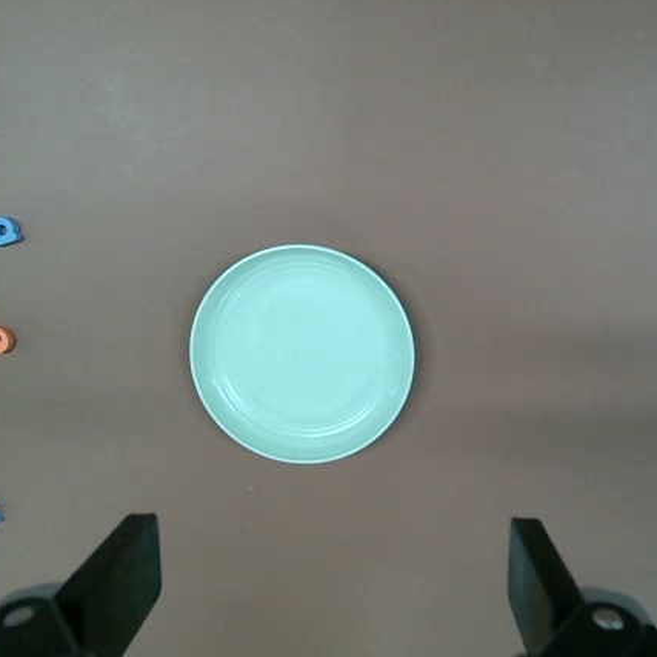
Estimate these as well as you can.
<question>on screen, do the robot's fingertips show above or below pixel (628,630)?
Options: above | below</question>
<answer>above</answer>
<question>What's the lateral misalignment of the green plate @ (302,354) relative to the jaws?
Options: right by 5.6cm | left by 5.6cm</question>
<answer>left by 5.6cm</answer>
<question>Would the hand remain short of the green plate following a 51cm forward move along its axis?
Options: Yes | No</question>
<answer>No</answer>
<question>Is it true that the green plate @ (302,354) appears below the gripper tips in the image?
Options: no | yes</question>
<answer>no</answer>
